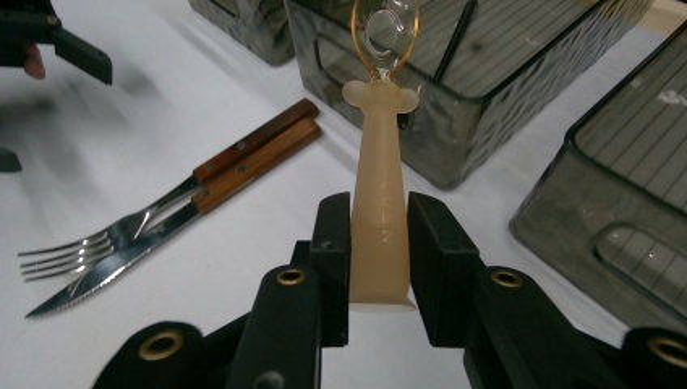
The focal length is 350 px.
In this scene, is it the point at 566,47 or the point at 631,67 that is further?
the point at 631,67

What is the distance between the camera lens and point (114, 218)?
0.763 feet

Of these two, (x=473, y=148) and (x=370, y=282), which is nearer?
(x=370, y=282)

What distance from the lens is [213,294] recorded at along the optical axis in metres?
0.197

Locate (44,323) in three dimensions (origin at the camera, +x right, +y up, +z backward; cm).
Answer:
(-16.9, -7.3, -19.8)

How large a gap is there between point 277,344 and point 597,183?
0.457 ft

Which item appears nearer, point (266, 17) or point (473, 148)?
point (473, 148)

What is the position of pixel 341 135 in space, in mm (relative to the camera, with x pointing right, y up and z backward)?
(-2, 42, -251)

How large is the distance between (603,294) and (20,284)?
32.6 centimetres

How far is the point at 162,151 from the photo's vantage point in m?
0.261

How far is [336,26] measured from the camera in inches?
7.68

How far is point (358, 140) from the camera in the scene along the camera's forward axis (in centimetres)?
24.7

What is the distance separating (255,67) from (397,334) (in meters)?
0.244

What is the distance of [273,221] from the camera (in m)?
0.219

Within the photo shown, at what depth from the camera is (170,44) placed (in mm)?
334

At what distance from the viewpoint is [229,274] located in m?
0.203

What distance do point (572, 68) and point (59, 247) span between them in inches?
13.93
